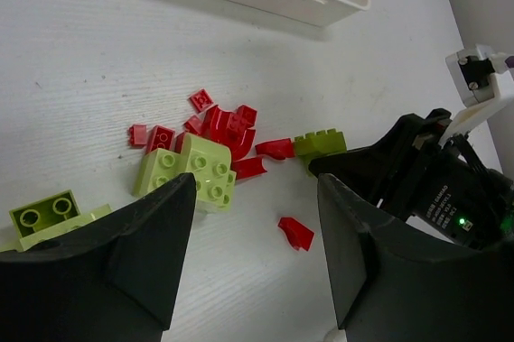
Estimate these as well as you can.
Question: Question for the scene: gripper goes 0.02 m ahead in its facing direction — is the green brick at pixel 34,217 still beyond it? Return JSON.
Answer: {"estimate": false}

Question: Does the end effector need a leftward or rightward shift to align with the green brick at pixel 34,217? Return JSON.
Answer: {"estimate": "left"}

